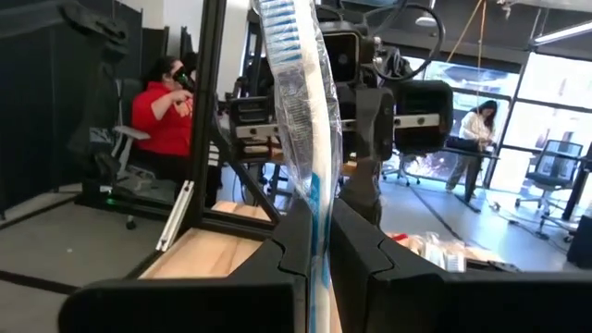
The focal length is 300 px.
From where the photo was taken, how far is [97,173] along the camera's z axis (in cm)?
67.5

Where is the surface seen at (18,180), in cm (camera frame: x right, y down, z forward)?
(-205.3, 12.8, 222.1)

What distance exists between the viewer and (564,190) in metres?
3.82

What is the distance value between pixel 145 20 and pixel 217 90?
11.007 feet

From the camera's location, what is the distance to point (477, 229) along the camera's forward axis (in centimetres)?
319.2

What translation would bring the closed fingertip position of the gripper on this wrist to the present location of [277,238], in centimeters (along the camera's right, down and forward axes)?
(-1.5, 0.0, -3.4)

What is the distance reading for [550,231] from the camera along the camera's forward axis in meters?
3.35

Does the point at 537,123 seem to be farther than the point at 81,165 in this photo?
Yes

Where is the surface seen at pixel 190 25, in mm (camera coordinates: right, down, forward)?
(-1284, -1705, 3690)

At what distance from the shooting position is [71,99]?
8.440 ft

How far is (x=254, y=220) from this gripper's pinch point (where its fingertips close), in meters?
0.62

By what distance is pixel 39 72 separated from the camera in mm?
2225

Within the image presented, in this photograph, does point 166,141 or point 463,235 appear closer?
point 166,141

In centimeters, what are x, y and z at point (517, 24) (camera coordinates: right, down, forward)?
(295.8, -184.3, 394.2)

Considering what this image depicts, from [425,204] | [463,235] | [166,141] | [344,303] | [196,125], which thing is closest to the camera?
[344,303]

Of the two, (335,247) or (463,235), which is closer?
(335,247)

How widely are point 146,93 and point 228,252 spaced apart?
6.206ft

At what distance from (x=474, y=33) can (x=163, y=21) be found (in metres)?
3.97

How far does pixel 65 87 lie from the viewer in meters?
2.47

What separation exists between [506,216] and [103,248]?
167.49 inches

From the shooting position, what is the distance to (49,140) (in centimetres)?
241.9

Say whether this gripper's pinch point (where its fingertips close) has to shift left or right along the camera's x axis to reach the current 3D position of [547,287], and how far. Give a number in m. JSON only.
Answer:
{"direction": "right", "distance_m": 0.019}

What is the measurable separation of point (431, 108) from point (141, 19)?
376.0 centimetres

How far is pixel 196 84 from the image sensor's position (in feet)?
1.98

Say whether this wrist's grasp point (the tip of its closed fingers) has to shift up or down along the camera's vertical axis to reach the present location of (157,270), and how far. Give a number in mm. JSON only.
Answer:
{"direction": "down", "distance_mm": 161}

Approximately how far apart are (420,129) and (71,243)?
2311 millimetres

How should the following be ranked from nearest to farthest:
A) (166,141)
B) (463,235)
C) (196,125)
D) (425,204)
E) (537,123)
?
1. (196,125)
2. (166,141)
3. (463,235)
4. (425,204)
5. (537,123)
